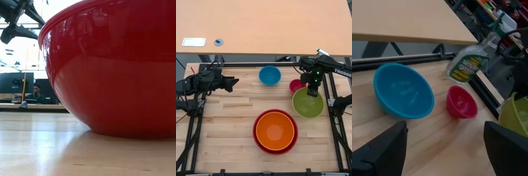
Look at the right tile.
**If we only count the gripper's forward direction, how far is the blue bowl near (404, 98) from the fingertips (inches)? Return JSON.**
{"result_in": 13.0}

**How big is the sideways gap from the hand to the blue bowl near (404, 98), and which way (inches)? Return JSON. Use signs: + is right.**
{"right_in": -3.4}

